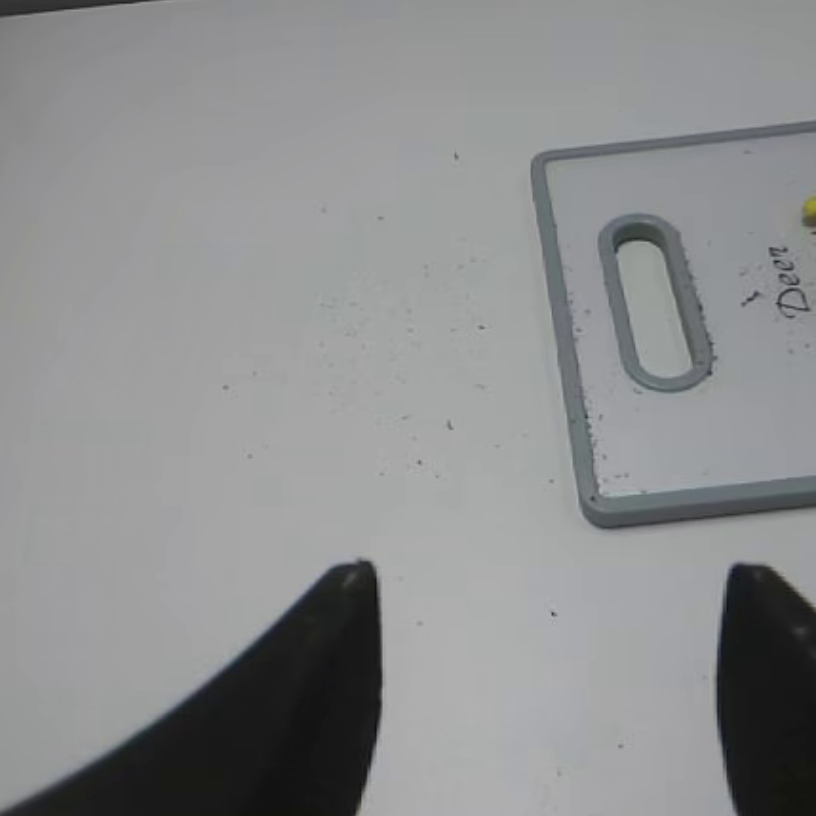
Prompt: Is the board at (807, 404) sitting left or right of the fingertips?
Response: Right, no doubt.

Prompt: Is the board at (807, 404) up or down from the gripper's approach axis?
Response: Move the gripper down.

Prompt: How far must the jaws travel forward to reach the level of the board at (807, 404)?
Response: Looks like 10.4 inches.

